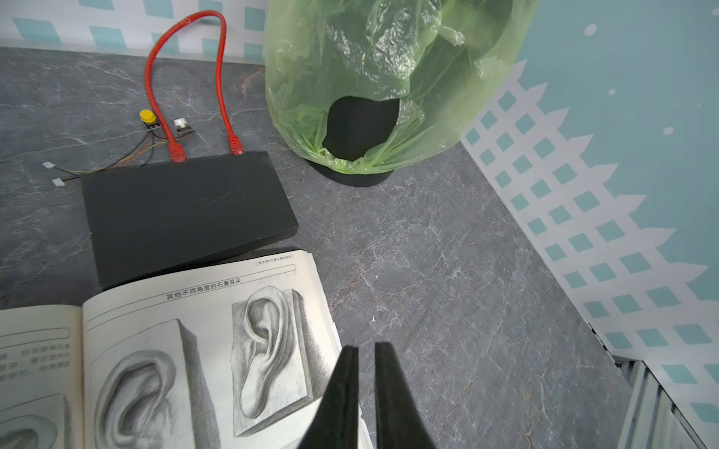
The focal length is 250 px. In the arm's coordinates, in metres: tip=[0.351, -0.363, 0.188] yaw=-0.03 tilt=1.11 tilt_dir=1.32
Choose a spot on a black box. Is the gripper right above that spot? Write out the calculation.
Black box: pixel (186, 210)
Going straight down, the gripper lands at: (288, 382)
Error right in the picture ≈ -0.118 m
Error up in the picture ≈ 0.128 m
Picture right, in the arm's axes = (cos(yaw), sin(yaw)) = (cos(-0.03), sin(-0.03)) = (1.000, -0.030)
Picture up, in the arm's axes = (-sin(yaw), cos(yaw)) = (0.030, 1.000)
Move = error right × picture right + error up × picture up = -0.118 × (1.000, -0.030) + 0.128 × (0.030, 1.000) = (-0.114, 0.132) m
Goal = tip + move = (0.351, -0.363) + (-0.114, 0.132) = (0.237, -0.231) m
Length of the move = √((-0.114)² + 0.132²) = 0.174 m
Lined up (within 0.02 m)? 0.174 ≥ 0.02, so no
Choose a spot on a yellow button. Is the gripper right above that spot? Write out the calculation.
Yellow button: pixel (146, 116)
Going straight down, the gripper lands at: (288, 382)
Error right in the picture ≈ -0.187 m
Error up in the picture ≈ 0.224 m
Picture right, in the arm's axes = (cos(yaw), sin(yaw)) = (cos(-0.03), sin(-0.03)) = (1.000, -0.030)
Picture up, in the arm's axes = (-sin(yaw), cos(yaw)) = (0.030, 1.000)
Move = error right × picture right + error up × picture up = -0.187 × (1.000, -0.030) + 0.224 × (0.030, 1.000) = (-0.180, 0.230) m
Goal = tip + move = (0.351, -0.363) + (-0.180, 0.230) = (0.171, -0.133) m
Length of the move = √((-0.180)² + 0.230²) = 0.292 m
Lined up (within 0.02 m)? 0.292 ≥ 0.02, so no
